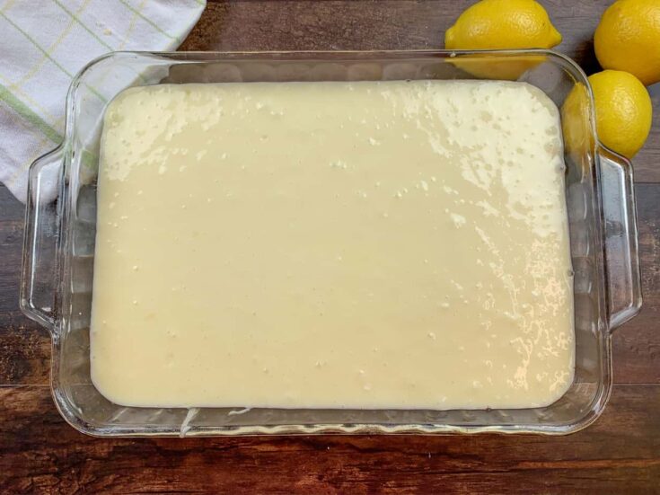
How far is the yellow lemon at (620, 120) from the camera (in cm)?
34.6
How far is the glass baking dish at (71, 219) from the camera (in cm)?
35.1
